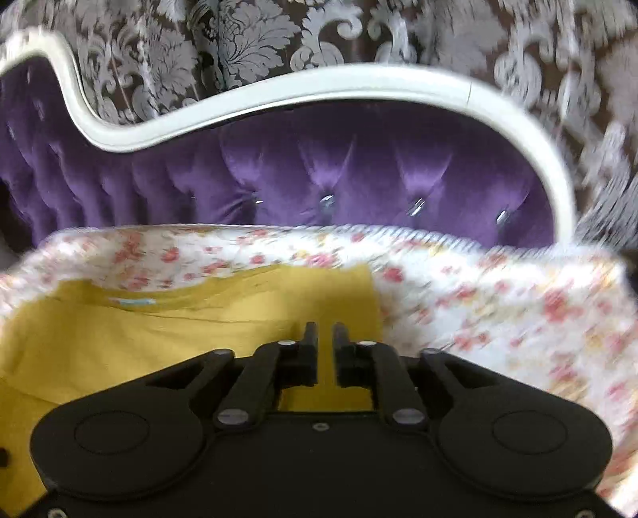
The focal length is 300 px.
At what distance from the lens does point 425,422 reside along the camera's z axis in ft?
0.174

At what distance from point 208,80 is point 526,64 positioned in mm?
426

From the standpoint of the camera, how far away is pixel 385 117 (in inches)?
10.93

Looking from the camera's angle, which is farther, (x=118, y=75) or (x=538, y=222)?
(x=118, y=75)

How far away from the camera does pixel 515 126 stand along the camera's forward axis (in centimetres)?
25.5

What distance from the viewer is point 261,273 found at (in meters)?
0.270

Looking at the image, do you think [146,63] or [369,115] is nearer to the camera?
[369,115]

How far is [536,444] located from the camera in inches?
1.51

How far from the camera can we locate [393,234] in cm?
29.5

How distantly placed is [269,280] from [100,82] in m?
0.491

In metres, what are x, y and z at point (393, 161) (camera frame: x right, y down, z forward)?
(0.074, -0.102, 0.284)

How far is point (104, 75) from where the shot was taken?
33.7 centimetres

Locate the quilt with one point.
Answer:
(499,303)

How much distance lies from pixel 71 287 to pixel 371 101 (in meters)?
0.411

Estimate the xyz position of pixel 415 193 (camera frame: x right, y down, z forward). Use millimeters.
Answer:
(98, -72, 294)

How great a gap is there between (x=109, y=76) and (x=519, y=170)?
62.9 centimetres

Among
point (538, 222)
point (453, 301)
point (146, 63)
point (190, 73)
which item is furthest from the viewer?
point (146, 63)

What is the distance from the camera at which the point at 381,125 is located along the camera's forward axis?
27.9 centimetres
